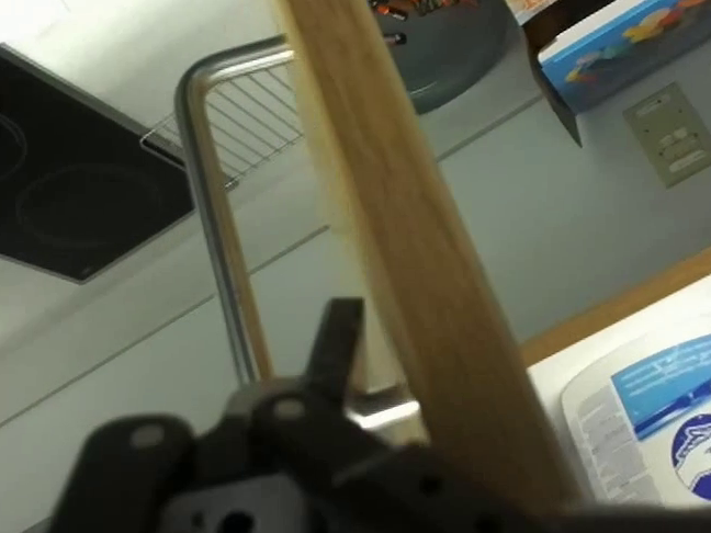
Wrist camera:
Find the distance between the spot at pixel 624,23 and the camera.
1) 0.535 meters 2) 0.781 meters
-> 2)
Need depth of the spot at pixel 534,216 from the camera.
1) 0.961 meters 2) 0.472 meters
-> 1)
Work out how far the spot at pixel 298,431 is from the camera's viewpoint.
1) 0.420 meters 2) 0.217 meters 3) 0.058 meters 4) 0.112 meters
-> 4)
Need the farther of the spot at pixel 160,488 and the spot at pixel 424,34 from the camera.
1) the spot at pixel 424,34 2) the spot at pixel 160,488
-> 1)
